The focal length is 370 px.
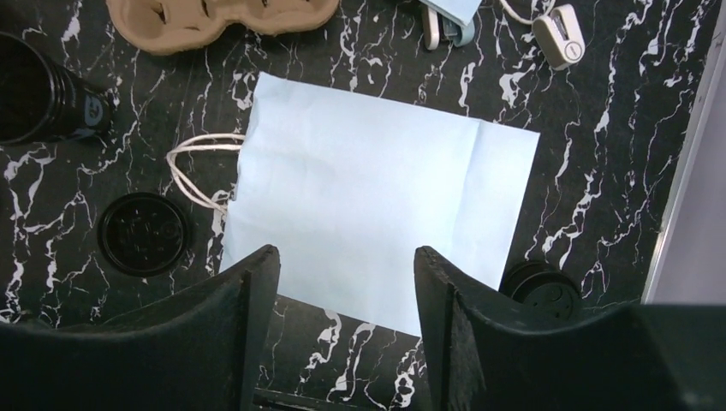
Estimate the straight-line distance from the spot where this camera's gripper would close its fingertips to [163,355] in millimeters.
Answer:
90

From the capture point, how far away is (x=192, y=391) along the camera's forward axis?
0.243ft

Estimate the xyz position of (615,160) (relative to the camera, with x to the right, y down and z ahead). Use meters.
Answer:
(0.310, -0.060, 0.452)

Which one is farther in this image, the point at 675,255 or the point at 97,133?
the point at 675,255

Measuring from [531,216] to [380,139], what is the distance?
0.225 meters

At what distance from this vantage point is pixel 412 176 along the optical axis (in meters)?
0.343

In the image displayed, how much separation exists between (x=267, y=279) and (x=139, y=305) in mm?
359

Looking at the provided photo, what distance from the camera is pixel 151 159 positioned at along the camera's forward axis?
40.3cm

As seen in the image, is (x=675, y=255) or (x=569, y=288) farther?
(x=675, y=255)

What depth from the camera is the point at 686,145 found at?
459 millimetres

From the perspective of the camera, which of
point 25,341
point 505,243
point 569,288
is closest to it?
point 25,341

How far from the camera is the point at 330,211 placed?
1.142 feet

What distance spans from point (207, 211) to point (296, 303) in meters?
0.144

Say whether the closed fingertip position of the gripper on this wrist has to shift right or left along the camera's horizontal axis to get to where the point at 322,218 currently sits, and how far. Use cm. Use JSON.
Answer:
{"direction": "left", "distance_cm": 3.1}

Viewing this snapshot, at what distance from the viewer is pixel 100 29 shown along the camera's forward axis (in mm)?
390

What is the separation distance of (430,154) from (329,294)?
162 mm

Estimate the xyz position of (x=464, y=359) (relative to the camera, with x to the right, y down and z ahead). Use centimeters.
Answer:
(2.2, 3.3, 8.1)

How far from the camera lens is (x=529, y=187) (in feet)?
1.457

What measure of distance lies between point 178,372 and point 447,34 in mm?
422

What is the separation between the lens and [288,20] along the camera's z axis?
1.175 ft

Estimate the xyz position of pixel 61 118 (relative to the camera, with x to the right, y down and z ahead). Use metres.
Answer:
(-0.255, -0.076, 0.309)

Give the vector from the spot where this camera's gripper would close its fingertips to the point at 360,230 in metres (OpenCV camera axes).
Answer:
(0.005, 0.002, 0.197)

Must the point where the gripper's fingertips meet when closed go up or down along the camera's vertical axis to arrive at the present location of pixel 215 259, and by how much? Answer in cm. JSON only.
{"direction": "down", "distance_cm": 3.8}

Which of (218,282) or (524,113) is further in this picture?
(524,113)

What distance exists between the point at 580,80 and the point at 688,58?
14.3 cm

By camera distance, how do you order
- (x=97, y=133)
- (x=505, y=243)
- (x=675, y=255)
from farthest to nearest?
(x=675, y=255) > (x=97, y=133) > (x=505, y=243)

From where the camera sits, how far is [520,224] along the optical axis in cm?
44.6
